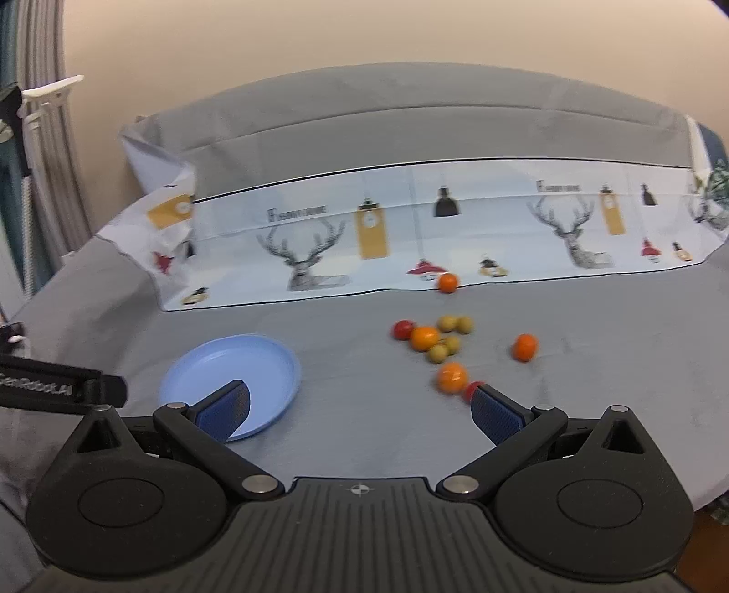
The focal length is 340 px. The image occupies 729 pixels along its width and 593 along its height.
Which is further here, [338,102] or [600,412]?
[338,102]

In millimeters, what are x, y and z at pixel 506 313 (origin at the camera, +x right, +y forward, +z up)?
(239, 529, -13)

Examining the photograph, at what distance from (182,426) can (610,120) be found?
40.52 inches

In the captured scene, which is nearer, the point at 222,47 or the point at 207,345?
the point at 207,345

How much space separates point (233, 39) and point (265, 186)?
464mm

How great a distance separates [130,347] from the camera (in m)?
0.494

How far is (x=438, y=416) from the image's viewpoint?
374mm

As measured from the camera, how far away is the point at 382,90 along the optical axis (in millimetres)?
625

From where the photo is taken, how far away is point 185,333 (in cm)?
55.0

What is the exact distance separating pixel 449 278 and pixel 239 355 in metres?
0.375

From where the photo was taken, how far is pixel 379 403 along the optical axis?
0.403 m

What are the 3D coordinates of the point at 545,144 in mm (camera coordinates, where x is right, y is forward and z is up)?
(430, 650, 375)

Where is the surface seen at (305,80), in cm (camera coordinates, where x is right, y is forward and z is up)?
(-12.3, 61.8, 48.6)

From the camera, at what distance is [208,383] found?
43.6cm

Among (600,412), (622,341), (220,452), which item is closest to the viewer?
(220,452)

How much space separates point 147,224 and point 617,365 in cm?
89.5

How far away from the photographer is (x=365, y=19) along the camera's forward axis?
635mm

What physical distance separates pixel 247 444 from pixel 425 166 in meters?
0.616

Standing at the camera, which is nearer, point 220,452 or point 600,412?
point 220,452

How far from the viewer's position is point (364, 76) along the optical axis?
616 mm

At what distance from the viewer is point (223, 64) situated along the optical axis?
0.682 m

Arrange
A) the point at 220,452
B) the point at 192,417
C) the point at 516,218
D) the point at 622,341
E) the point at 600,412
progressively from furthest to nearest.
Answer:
the point at 516,218 → the point at 622,341 → the point at 600,412 → the point at 192,417 → the point at 220,452

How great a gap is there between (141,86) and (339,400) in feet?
3.342
